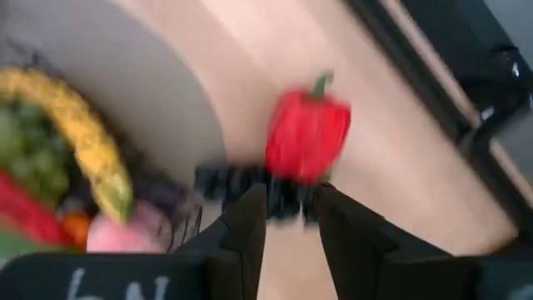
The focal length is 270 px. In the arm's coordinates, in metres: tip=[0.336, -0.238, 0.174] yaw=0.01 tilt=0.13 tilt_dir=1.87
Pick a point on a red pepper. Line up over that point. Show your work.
Red pepper: at (310, 123)
Going straight down, the gripper lands at: (285, 136)
Gap right in the picture ≈ 0.021 m
Gap up in the picture ≈ 0.012 m
Picture right, in the arm's axes = (cos(yaw), sin(yaw)) = (cos(0.01), sin(0.01)) = (1.000, 0.010)
Picture up, in the arm's axes = (-sin(yaw), cos(yaw)) = (-0.010, 1.000)
Move = gap right · picture right + gap up · picture up = 0.021 · (1.000, 0.010) + 0.012 · (-0.010, 1.000) = (0.021, 0.012) m
New position = tip + move = (0.336, -0.238) + (0.021, 0.012) = (0.357, -0.226) m
Distance to move = √(0.021² + 0.012²) = 0.024 m
Lined up already (within 0.02 m)? 0.024 ≥ 0.02, so no
